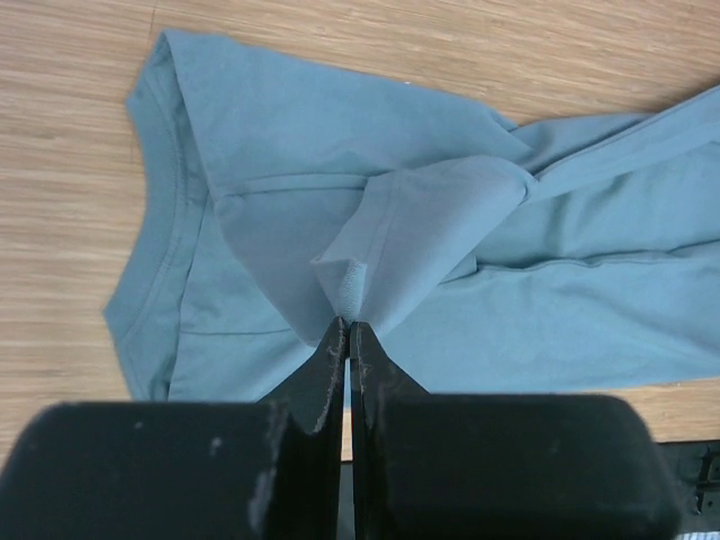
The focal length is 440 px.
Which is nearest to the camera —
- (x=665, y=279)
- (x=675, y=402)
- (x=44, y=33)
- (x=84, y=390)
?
(x=44, y=33)

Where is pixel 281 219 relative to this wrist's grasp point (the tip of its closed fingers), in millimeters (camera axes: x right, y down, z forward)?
(-55, -57, 178)

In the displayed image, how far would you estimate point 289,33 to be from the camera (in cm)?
31.1

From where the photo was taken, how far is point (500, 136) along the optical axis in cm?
35.9

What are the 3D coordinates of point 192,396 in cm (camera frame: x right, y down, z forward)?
(-12.9, 9.5, 33.6)

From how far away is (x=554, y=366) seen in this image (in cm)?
41.0

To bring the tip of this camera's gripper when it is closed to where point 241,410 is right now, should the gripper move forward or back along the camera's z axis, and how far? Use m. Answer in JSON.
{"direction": "back", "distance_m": 0.116}

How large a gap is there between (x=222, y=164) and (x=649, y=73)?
1.223ft

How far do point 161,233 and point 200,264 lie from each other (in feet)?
0.114

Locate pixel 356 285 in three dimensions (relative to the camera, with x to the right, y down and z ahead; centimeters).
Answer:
(-0.2, 0.4, 15.4)

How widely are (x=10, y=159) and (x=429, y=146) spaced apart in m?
0.290

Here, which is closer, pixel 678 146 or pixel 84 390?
pixel 84 390

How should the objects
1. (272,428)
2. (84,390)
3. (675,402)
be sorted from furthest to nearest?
(675,402), (84,390), (272,428)

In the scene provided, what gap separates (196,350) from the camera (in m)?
0.331

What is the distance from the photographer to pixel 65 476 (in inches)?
1.18

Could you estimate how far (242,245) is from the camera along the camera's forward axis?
0.323m

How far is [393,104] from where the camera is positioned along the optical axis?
336mm

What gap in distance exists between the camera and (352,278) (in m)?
0.155

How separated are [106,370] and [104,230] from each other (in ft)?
0.336

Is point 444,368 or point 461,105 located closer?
point 461,105

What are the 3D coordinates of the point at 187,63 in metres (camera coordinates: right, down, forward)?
(-0.118, -0.141, 0.296)

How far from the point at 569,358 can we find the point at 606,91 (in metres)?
0.240

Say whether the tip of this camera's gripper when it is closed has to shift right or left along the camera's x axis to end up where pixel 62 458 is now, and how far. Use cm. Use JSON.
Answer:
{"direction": "left", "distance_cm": 1.8}

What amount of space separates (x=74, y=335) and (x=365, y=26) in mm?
306

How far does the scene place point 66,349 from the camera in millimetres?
310

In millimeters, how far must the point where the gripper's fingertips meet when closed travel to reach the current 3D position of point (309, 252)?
183

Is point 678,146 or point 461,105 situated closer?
point 461,105
